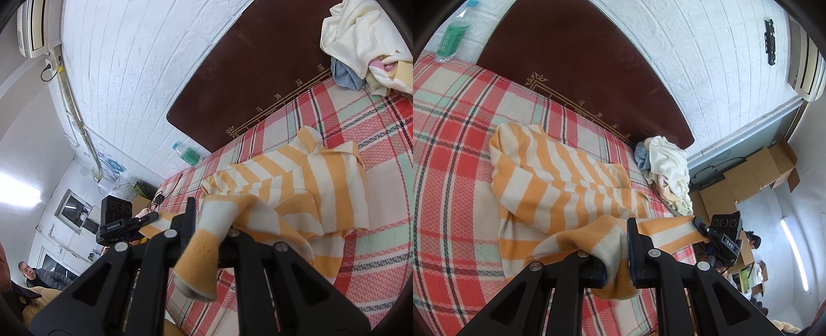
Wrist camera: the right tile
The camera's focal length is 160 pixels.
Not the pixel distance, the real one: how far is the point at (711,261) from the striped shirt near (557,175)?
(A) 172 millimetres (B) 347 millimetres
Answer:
(B) 347 millimetres
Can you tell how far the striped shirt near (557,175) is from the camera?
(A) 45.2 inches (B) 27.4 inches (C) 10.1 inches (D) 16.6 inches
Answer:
(C) 10.1 inches
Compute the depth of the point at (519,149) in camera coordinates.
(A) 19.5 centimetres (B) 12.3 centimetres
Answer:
(A) 19.5 centimetres
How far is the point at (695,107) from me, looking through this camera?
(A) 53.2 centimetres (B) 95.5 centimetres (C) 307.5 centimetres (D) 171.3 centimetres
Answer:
(A) 53.2 centimetres
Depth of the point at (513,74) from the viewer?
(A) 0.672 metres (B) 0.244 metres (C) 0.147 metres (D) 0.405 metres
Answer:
(B) 0.244 metres
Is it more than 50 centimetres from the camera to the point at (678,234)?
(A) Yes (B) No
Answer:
(B) No
